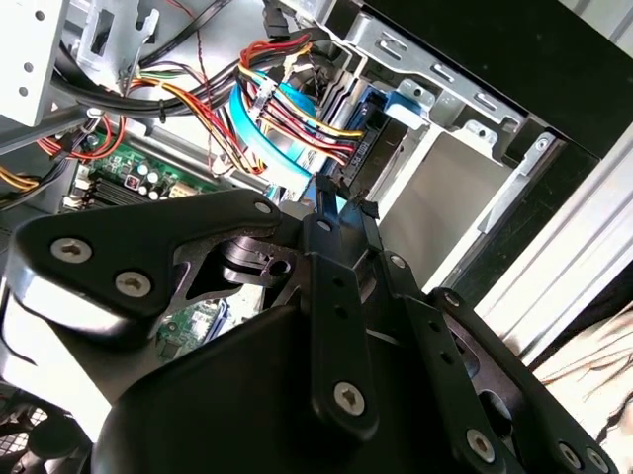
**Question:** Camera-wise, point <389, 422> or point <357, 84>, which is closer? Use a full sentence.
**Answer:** Between point <389, 422> and point <357, 84>, the one that comes first in depth is point <389, 422>.

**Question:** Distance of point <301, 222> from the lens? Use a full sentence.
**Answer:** In camera coordinates, point <301, 222> has a depth of 12.1 cm.

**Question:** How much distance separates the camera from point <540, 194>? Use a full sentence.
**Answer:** The distance between the camera and point <540, 194> comes out to 17.3 cm.

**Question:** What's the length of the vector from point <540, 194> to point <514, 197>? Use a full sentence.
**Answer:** The vector from point <540, 194> to point <514, 197> has a length of 1.0 cm.

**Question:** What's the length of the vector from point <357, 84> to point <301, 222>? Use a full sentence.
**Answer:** The actual distance between point <357, 84> and point <301, 222> is close to 10.5 cm.

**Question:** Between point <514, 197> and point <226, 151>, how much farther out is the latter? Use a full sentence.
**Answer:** The extra depth of point <226, 151> over point <514, 197> is 7.9 cm.

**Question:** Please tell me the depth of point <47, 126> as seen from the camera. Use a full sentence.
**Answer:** The z-distance from the camera to point <47, 126> is 23.8 cm.

